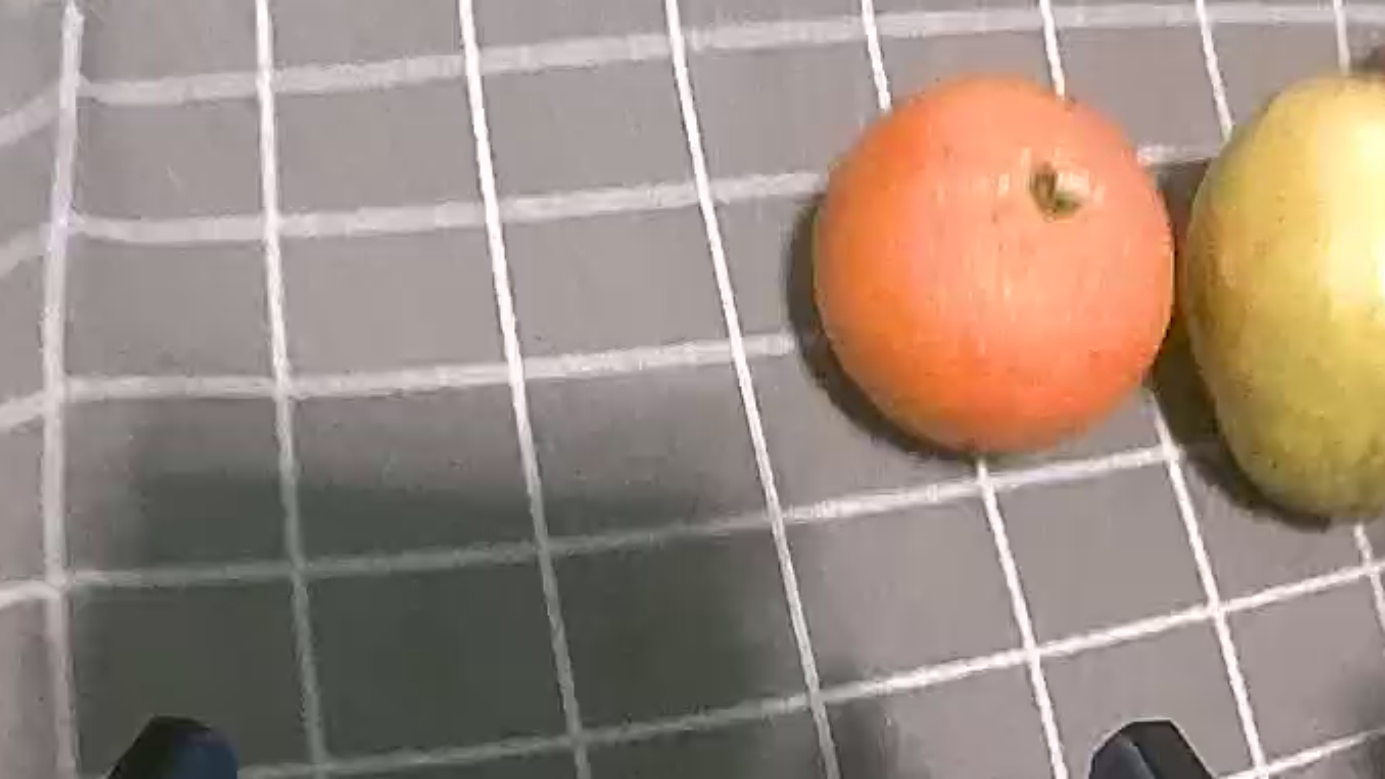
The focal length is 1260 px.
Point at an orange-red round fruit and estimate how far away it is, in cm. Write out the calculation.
Pixel: (987, 244)
Endpoints: (919, 94), (1066, 436)
Apparent size = √((1066 - 919)² + (436 - 94)²) = 372 px
Physical size ≈ 6.0 cm
Distance from the camera = focal length × physical size / apparent size = 1260 × 6.0 / 372 = 20.3 cm
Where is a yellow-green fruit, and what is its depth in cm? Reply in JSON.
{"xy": [1339, 272], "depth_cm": 18.6}
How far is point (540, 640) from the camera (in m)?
0.200
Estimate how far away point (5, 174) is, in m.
0.215
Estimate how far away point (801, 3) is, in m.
0.246
